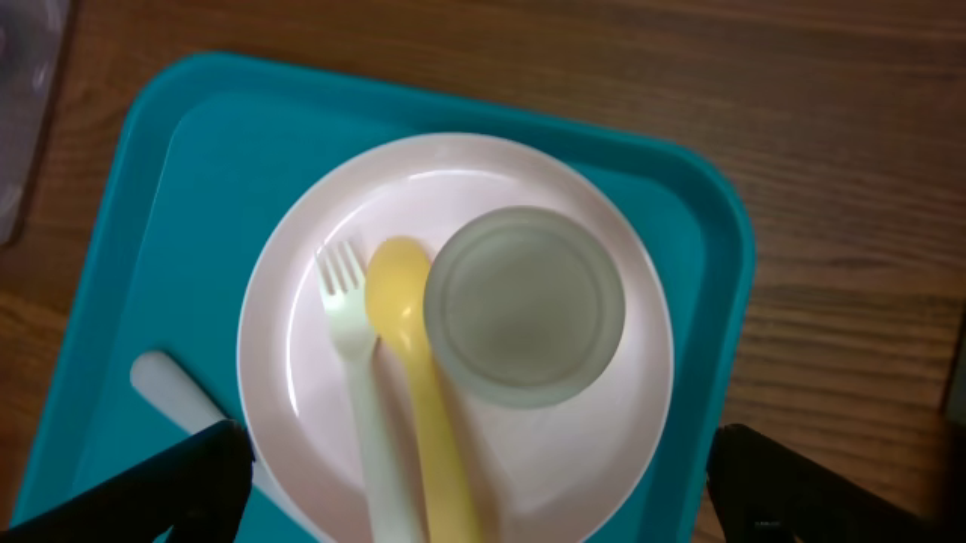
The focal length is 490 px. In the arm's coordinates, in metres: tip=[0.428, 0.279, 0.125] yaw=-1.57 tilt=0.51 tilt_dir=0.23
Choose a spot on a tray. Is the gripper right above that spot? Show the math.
Tray: at (243, 125)
Where the gripper would land: (497, 404)
Offset right in the image ≈ -0.139 m
Offset up in the image ≈ 0.117 m
Image right, in the arm's axes = (cos(yaw), sin(yaw)) = (cos(-1.57), sin(-1.57)) = (0.001, -1.000)
Image up, in the arm's axes = (-sin(yaw), cos(yaw)) = (1.000, 0.001)
Move = offset right * image right + offset up * image up = -0.139 * (0.001, -1.000) + 0.117 * (1.000, 0.001) = (0.117, 0.139) m
Target = tip + move = (0.428, 0.279) + (0.117, 0.139) = (0.545, 0.418) m
Distance to move = sqrt(0.117^2 + 0.139^2) = 0.182 m
Lined up (within 0.02 m)? 0.182 >= 0.02, so no
